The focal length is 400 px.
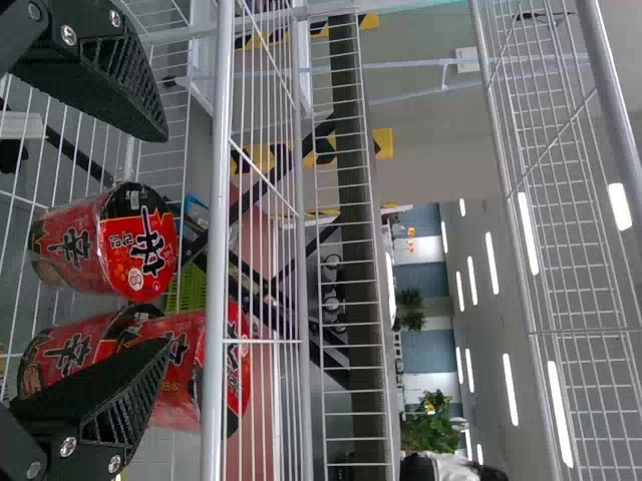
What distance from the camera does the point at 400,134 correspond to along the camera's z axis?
1650 millimetres

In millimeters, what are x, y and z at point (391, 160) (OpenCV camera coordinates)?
(297, -348, 1778)

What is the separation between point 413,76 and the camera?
170.9cm

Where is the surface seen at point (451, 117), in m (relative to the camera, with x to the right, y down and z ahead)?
(0.519, -0.496, 1.618)

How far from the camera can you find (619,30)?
1.576m

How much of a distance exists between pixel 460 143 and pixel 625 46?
723 mm

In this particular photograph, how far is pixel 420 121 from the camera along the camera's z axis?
5.390 feet

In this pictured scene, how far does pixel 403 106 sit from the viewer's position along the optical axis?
167.7cm

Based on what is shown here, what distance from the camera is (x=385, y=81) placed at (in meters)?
1.731

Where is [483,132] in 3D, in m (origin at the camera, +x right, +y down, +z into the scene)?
(0.636, -0.427, 1.591)

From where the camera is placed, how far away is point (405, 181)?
79.35 inches

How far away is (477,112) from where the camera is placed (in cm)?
160.0

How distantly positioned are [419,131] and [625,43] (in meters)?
0.868

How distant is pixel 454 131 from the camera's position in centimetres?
160.3
